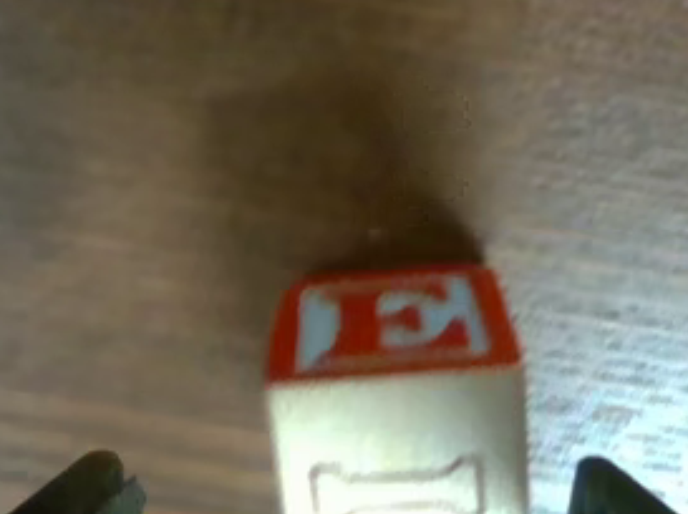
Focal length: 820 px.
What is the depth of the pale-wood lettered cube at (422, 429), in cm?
9.4
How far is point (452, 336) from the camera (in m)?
0.097
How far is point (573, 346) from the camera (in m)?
0.122
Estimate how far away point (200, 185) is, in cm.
11.5
